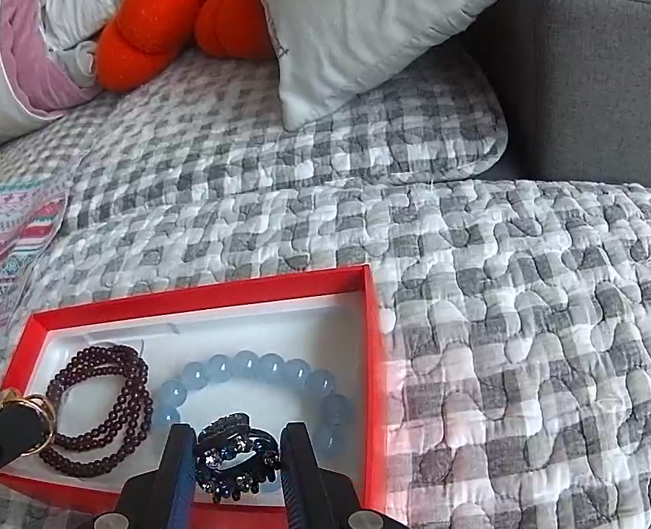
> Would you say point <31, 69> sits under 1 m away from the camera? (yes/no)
yes
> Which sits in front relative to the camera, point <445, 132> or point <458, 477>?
point <458, 477>
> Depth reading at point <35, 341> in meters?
about 0.202 m
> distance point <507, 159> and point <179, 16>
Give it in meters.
about 0.498 m
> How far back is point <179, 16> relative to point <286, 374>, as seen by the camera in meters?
about 0.397 m
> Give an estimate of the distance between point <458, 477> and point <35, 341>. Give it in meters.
about 0.219 m
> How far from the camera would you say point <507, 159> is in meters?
about 0.328 m
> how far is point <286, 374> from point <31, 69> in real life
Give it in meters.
about 0.811 m
